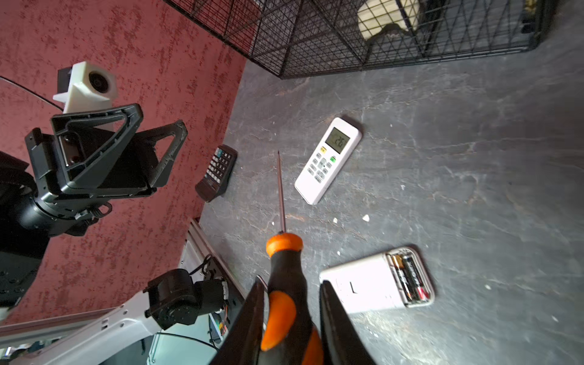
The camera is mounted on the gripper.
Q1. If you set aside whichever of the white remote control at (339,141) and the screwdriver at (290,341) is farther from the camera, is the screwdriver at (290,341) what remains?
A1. Yes

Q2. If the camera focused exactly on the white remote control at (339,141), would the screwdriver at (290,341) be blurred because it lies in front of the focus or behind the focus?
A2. In front of the focus

